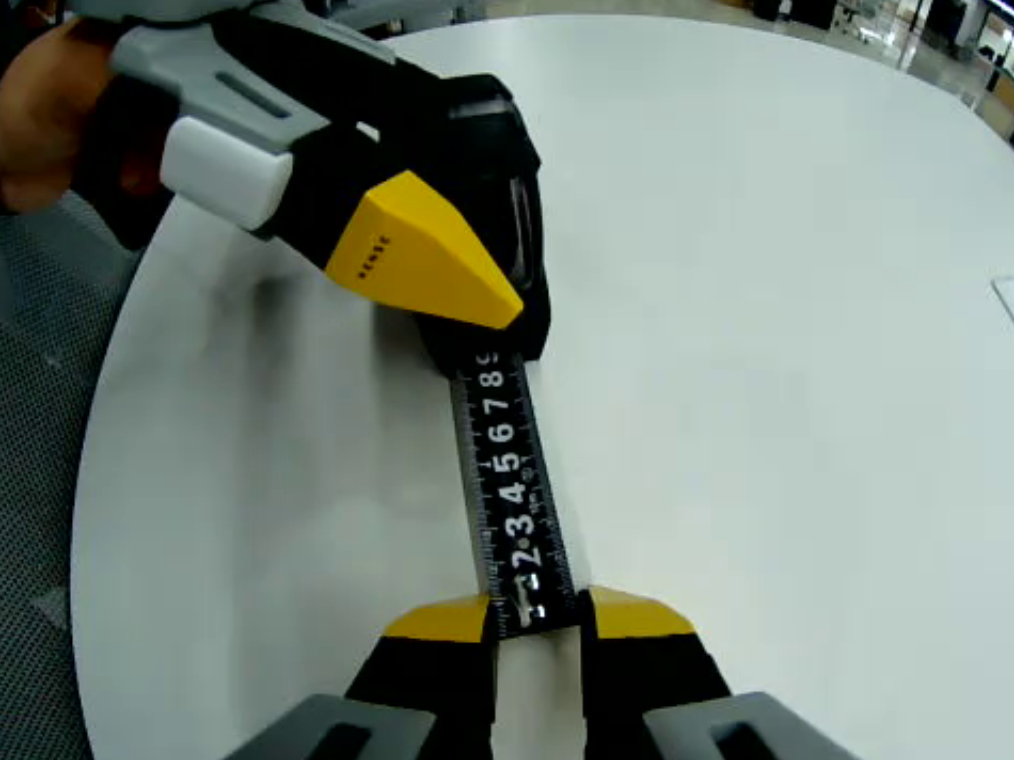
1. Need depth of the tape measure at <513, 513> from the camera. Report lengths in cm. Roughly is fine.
12 centimeters
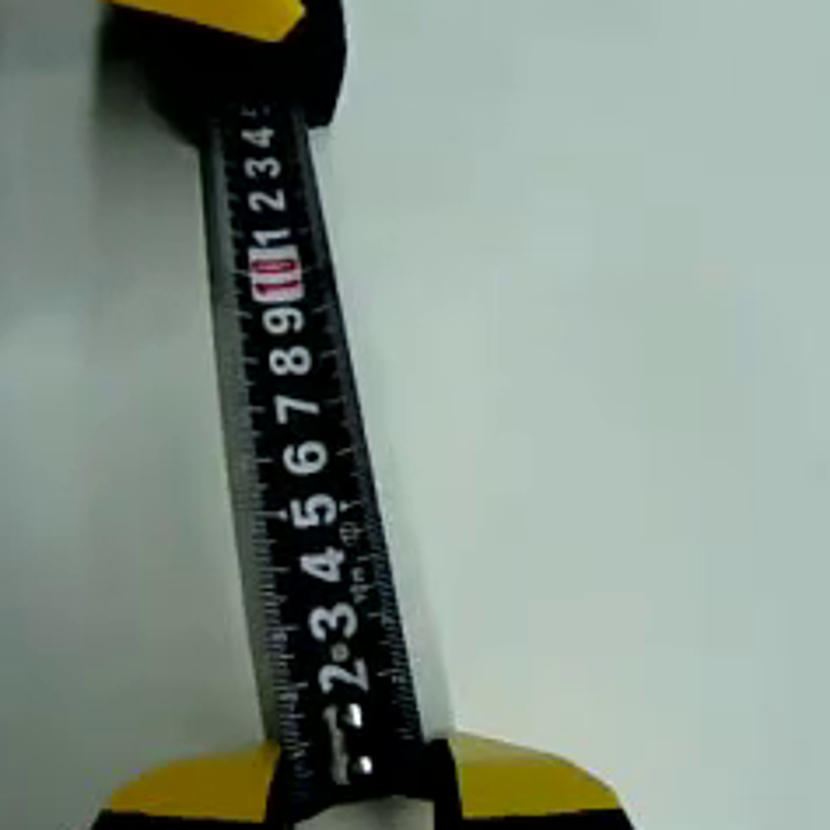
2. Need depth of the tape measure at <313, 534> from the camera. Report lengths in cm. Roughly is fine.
13 centimeters
